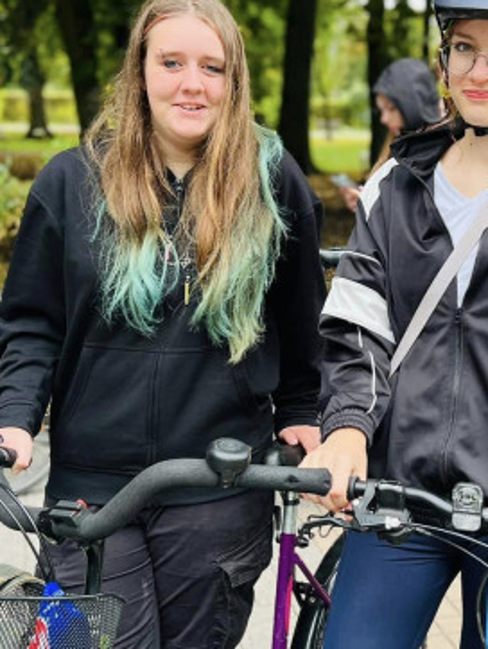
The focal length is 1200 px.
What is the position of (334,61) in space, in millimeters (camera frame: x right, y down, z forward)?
(3758, -10860, 49549)

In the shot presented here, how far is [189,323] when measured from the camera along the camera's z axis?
238 centimetres

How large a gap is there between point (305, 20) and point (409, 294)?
13.7m

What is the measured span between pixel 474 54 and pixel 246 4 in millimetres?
17702

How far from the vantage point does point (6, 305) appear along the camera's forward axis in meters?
2.47

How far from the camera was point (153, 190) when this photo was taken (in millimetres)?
2401

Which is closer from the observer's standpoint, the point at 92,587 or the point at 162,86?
the point at 92,587

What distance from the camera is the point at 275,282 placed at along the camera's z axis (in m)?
2.57

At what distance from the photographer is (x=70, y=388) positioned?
2.43 metres

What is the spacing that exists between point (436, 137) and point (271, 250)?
1.36 feet

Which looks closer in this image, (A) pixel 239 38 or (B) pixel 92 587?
(B) pixel 92 587

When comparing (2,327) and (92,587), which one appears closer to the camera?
(92,587)

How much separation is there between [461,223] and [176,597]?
94 centimetres

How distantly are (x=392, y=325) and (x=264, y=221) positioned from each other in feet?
1.18

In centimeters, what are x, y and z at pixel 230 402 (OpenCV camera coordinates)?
(-3, 16, 244)

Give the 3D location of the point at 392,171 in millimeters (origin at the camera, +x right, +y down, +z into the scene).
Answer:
(293, -303, 2358)

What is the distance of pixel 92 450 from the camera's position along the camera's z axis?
240 cm

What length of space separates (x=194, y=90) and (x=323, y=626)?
1.23 m

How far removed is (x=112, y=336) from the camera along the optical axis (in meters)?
2.39

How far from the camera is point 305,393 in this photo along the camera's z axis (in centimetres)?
271

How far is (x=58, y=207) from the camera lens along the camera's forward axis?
2430 millimetres
